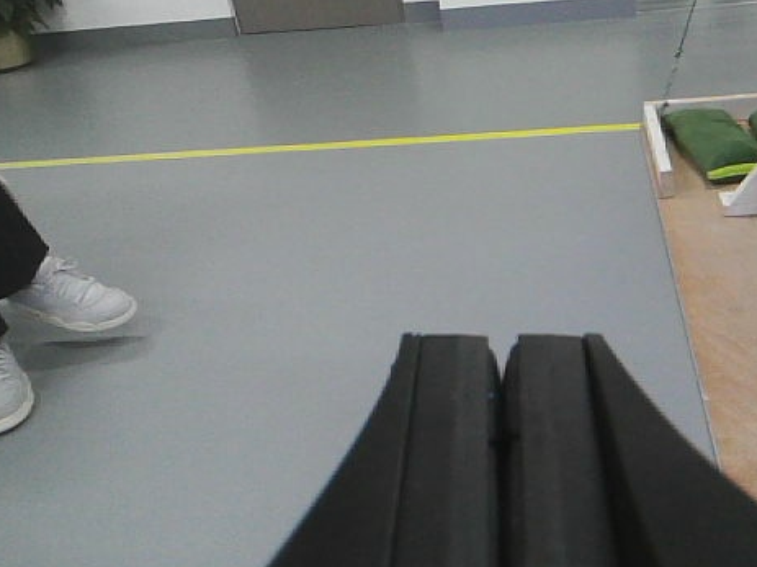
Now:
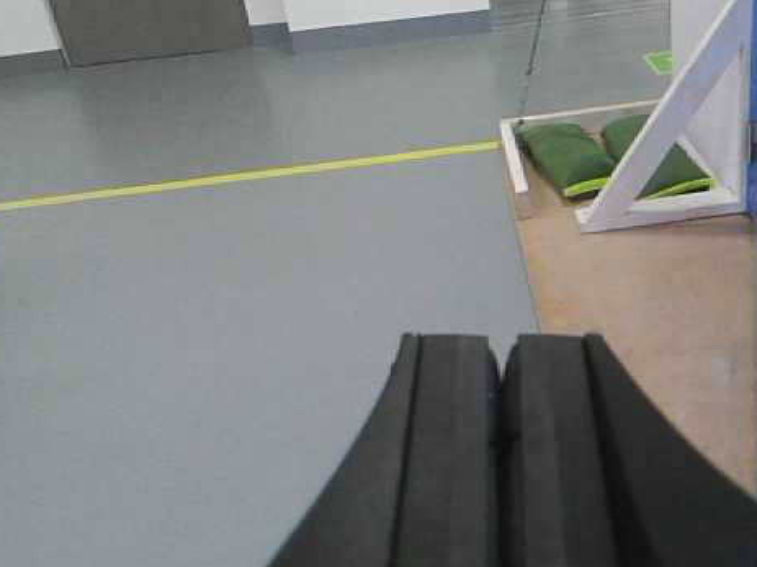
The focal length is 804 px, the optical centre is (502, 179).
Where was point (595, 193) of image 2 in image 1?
[741, 178]
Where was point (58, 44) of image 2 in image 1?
[231, 13]
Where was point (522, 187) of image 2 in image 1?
[665, 167]
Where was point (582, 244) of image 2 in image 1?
[726, 226]
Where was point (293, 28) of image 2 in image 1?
[444, 6]
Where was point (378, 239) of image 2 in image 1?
[521, 207]
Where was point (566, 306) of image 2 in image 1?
[707, 284]
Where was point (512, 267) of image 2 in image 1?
[652, 243]
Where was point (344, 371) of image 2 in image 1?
[489, 324]
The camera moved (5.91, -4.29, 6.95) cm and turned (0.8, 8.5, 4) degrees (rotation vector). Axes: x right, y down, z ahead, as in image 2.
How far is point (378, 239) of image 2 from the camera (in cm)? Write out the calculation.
Match in image 1: (521, 207)
Lens distortion: small
With the camera's turn undone = (521, 207) rotated by (-0.8, -8.5, -4) degrees = (404, 221)
Shift in x = 404 - 378 = 26 px
Pixels from centre = 404 - 502 = -98 px
Depth = (focal length · move right - pixels from centre · move ahead) / shift = (804 · 5.91 - (-98) · 6.95) / 26 = (4751.64 - (-681.1)) / 26 = 5432.74 / 26 = 209.0 cm
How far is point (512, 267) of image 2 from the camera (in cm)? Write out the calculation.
Match in image 1: (652, 243)
Lens distortion: small
With the camera's turn undone = (652, 243) rotated by (-0.8, -8.5, -4) degrees = (536, 247)
Shift in x = 536 - 512 = 24 px
Pixels from centre = 536 - 502 = 34 px
Depth = (focal length · move right - pixels from centre · move ahead) / shift = (804 · 5.91 - 34 · 6.95) / 24 = (4751.64 - 236.3) / 24 = 4515.34 / 24 = 188.1 cm
